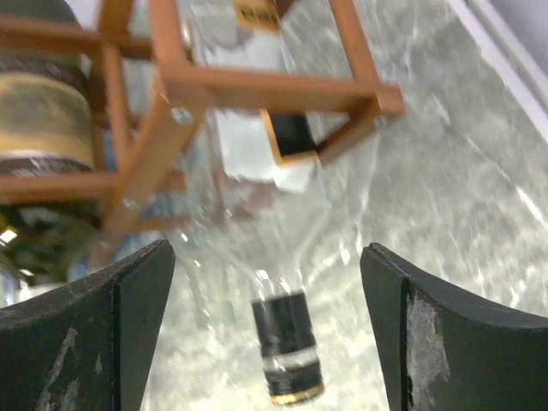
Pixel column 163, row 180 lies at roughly 20.8 centimetres from the camera.
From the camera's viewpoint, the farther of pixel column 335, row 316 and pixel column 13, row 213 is pixel column 335, row 316.
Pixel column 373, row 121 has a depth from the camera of 19.2 centimetres.
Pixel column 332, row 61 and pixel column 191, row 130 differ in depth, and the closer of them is pixel column 191, row 130.
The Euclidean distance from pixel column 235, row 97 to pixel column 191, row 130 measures 2.4 centimetres.
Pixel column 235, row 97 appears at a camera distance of 15.8 centimetres.
